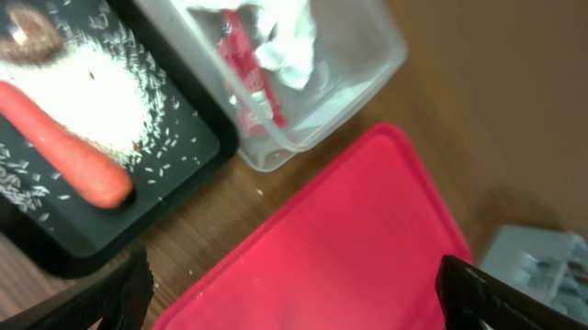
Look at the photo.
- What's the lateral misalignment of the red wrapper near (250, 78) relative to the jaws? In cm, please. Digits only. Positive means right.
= -4.6
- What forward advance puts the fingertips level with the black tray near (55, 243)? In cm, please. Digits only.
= 11.8
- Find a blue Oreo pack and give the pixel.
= Not found.
